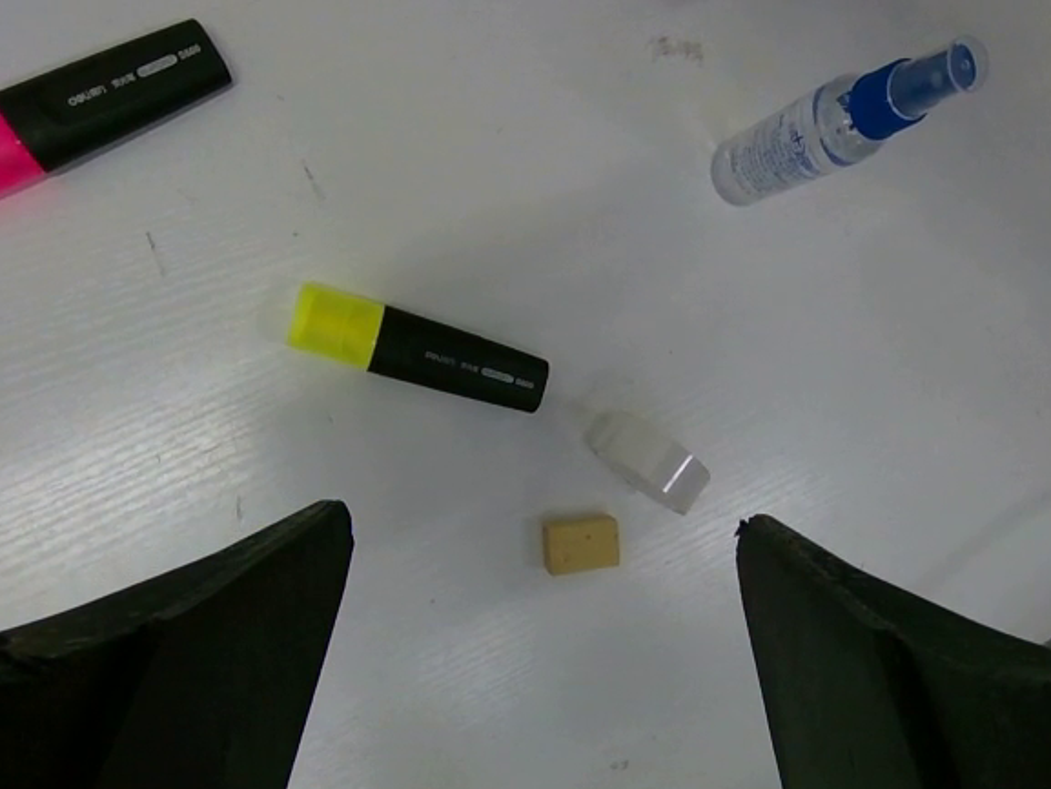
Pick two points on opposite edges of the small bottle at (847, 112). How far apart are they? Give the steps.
True size ≈ 3.0 cm
Endpoints: (830, 82), (869, 153)
Size in pixels = √((869 - 830)² + (153 - 82)²) = 81 px
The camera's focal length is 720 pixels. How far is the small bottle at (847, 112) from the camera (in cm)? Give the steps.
Distance from the camera = focal length × true size / size in pixels = 720 × 3.0 / 81 = 26.7 cm
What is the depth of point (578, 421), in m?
0.324
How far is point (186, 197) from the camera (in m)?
0.267
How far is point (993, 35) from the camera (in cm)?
38.1
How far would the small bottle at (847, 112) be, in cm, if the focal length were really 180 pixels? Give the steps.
Distance from the camera = focal length × true size / size in pixels = 180 × 3.0 / 81 = 6.7 cm
